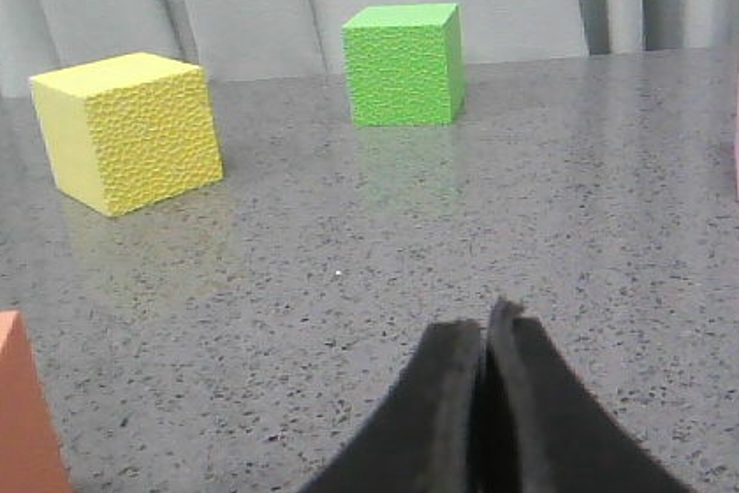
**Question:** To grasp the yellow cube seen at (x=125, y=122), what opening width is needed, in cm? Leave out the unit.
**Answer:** 8.4

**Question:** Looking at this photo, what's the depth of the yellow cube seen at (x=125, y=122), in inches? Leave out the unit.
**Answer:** 15.8

